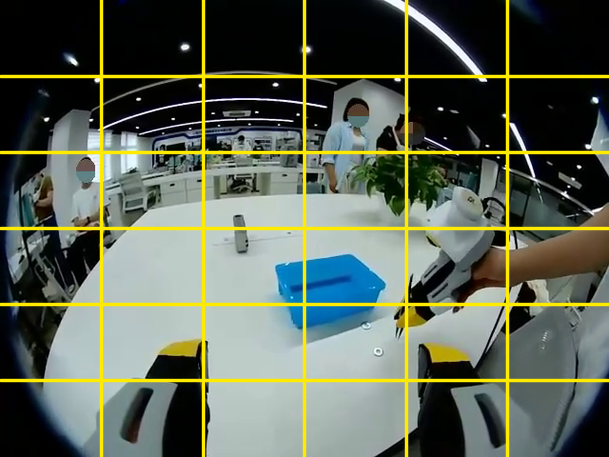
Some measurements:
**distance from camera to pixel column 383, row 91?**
243.5 centimetres

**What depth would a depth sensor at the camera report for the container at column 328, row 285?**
39.9 centimetres

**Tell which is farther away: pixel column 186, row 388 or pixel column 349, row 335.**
Pixel column 349, row 335

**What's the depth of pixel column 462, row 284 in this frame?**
18.2 centimetres

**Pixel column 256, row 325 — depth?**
29.3 centimetres

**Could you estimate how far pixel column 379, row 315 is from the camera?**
33.1 centimetres

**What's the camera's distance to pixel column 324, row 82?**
289.1 centimetres

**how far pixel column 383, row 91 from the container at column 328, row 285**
348.0 centimetres

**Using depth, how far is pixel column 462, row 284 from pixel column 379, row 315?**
17.8 centimetres

